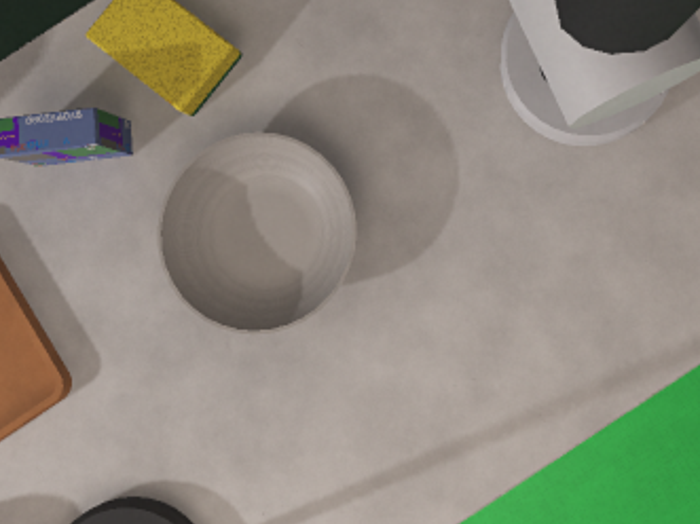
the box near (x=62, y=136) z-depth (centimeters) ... 65.9
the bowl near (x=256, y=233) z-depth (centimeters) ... 69.6
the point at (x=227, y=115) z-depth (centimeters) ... 70.5
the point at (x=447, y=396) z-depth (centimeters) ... 67.3
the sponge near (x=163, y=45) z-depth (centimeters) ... 68.3
